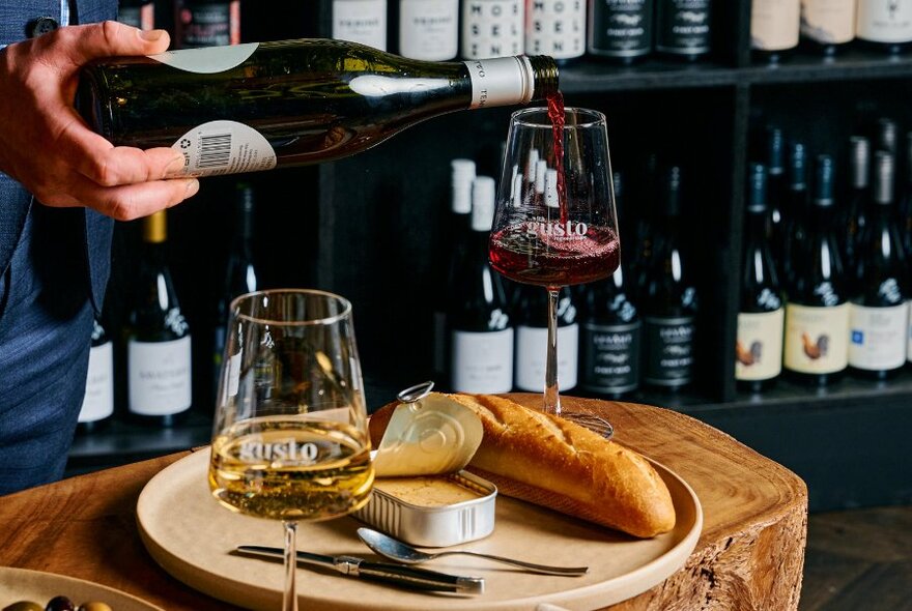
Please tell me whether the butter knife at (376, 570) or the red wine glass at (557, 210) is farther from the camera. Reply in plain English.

the red wine glass

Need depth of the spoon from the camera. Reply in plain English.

It's roughly 1.34 m from the lens.

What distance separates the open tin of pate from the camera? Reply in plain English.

Approximately 1.41 m.

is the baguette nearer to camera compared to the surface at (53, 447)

Yes.

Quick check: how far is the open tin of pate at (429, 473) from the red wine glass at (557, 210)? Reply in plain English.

roughly 0.24 m

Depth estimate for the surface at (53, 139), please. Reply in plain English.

Around 1.41 m.

